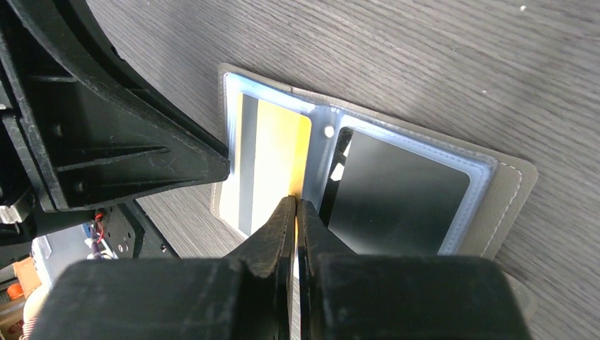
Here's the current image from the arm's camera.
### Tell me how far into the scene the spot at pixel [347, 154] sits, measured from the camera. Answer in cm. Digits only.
13.8

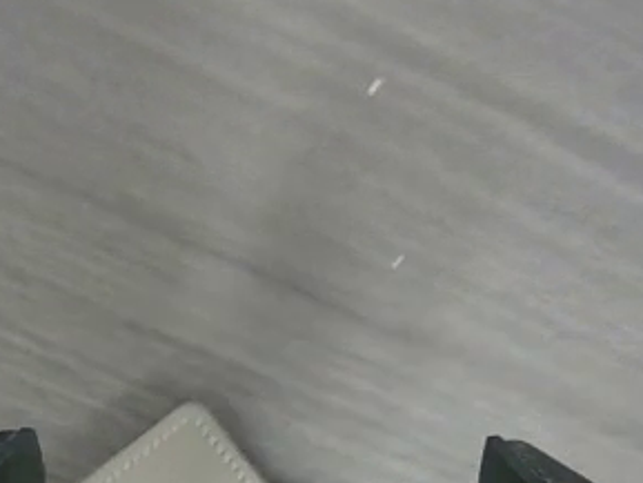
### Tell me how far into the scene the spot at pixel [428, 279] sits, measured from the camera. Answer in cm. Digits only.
25.9

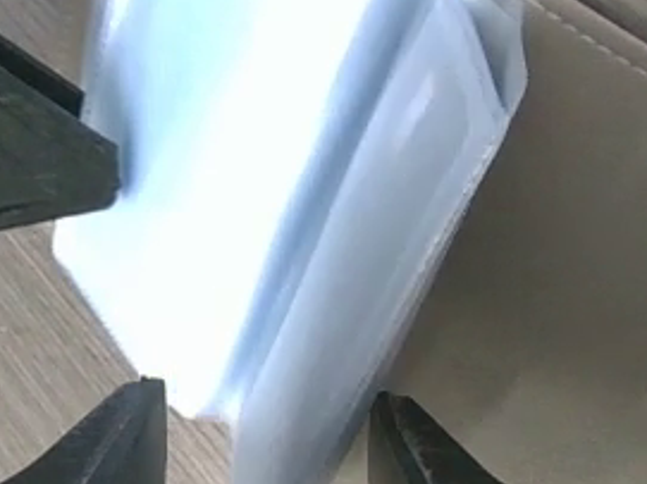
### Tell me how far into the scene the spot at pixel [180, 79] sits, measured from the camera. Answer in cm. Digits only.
18.3

